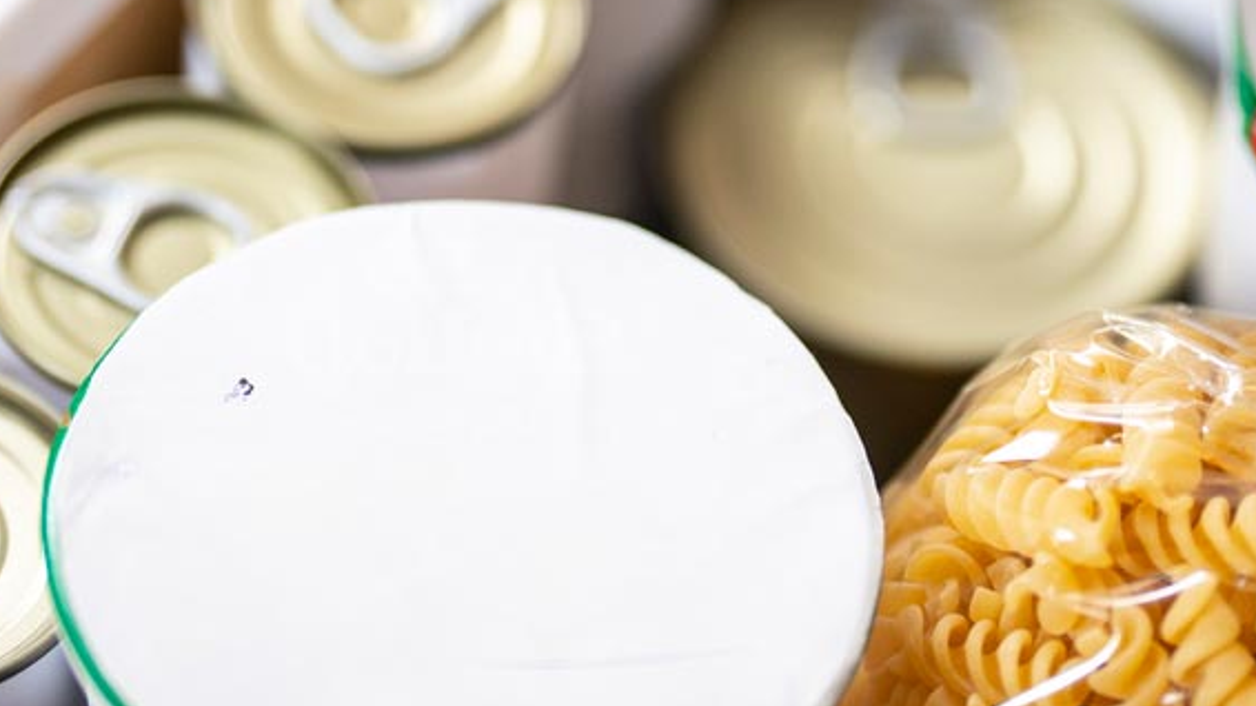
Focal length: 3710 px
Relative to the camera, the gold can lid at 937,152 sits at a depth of 0.552 meters.
